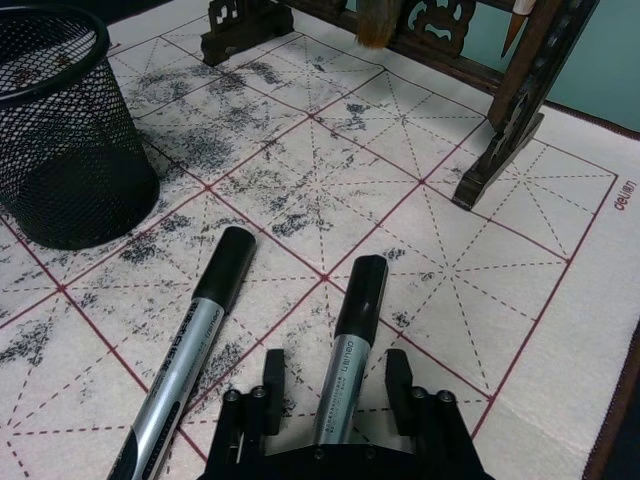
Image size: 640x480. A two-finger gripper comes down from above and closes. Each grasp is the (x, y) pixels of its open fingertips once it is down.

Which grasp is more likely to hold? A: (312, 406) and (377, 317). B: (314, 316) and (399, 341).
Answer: B

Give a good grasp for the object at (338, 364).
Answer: [[310, 332], [395, 355]]

